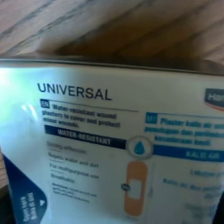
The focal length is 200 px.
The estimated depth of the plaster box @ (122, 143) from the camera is 5.6 centimetres.
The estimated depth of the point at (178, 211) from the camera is 6.1 centimetres.
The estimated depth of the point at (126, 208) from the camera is 6.5 centimetres.
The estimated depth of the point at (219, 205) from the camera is 6.6 centimetres.
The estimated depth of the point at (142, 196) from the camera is 6.2 centimetres.
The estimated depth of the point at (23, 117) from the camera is 6.0 centimetres.
